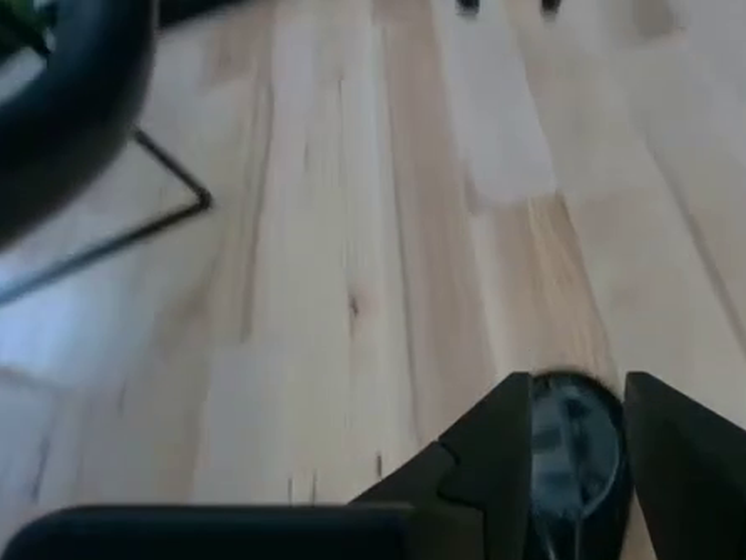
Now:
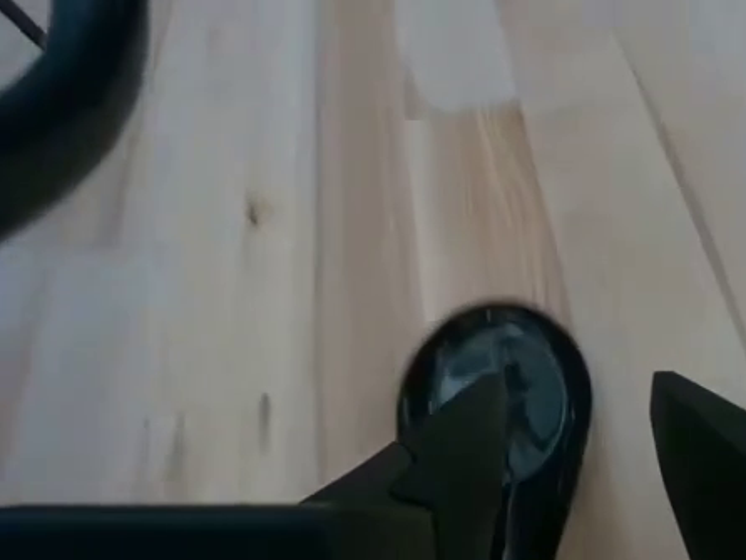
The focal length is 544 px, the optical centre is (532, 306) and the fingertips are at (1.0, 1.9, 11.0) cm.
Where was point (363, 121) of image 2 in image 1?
[435, 218]
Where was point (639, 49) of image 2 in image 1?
[662, 138]
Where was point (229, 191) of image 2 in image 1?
[334, 288]
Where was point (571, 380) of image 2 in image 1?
[621, 435]
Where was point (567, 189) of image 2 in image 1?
[609, 268]
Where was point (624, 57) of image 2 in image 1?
[649, 146]
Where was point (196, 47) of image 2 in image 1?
[294, 166]
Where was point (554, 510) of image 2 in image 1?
[615, 544]
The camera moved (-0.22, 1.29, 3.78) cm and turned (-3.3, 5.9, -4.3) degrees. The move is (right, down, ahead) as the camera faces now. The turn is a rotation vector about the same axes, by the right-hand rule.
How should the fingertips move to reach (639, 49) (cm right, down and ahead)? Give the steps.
Match in image 1: (662, 138)
Lens distortion: small
Corrected for the turn = (662, 138) rotated by (3.3, -5.9, 4.3) degrees = (619, 115)
Disparity in y = 115 − 49 = 66 px
Pixels from centre = 115 − 306 = -191 px
Depth = (focal length × move down − pixels from centre × move ahead) ÷ disparity = (544 × 1.29 − (-191) × 3.78) ÷ 66 = (701.76 − (-721.98)) ÷ 66 = 1423.74 ÷ 66 = 21.6 cm
Right of the camera ≈ 4.3 cm
Down from the camera ≈ -10.3 cm
Offset = (right, down, depth) − fingertips = (4.3, -10.3, 21.6) − (1.0, 1.9, 11.0) = (3.3, -12.2, 10.6) cm
Would closing now pinch that exact spot? no
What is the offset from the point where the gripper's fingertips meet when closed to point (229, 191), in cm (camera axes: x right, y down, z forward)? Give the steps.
Match in image 1: (334, 288)
Lens distortion: small
Corrected for the turn = (334, 288) rotated by (3.3, -5.9, 4.3) degrees = (270, 237)
Disparity in y = 237 − 191 = 46 px
Pixels from centre = 237 − 306 = -69 px
Depth = (focal length × move down − pixels from centre × move ahead) ÷ disparity = (544 × 1.29 − (-69) × 3.78) ÷ 46 = (701.76 − (-260.82)) ÷ 46 = 962.58 ÷ 46 = 20.9 cm
Right of the camera = (x − centre x) × depth ÷ focal length = (229 − 532) × 20.9 ÷ 544 = -11.6 cm
Down from the camera = (y − centre y) × depth ÷ focal length = (191 − 306) × 20.9 ÷ 544 = -4.4 cm
Offset = (right, down, depth) − fingertips = (-11.6, -4.4, 20.9) − (1.0, 1.9, 11.0) = (-12.6, -6.3, 9.9) cm
Would closing now pinch that exact spot? no
